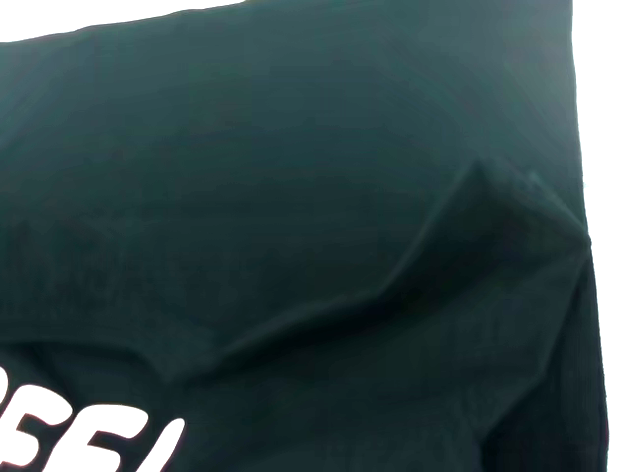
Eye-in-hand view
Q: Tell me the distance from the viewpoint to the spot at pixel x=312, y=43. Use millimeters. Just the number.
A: 441
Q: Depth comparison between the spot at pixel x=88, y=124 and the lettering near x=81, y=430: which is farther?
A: spot at pixel x=88, y=124
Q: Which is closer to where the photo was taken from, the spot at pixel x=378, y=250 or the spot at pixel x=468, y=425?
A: spot at pixel x=468, y=425
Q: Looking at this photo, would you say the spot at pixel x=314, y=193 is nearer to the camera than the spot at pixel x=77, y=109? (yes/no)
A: Yes.
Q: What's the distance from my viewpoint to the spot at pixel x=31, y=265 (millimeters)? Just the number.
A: 352
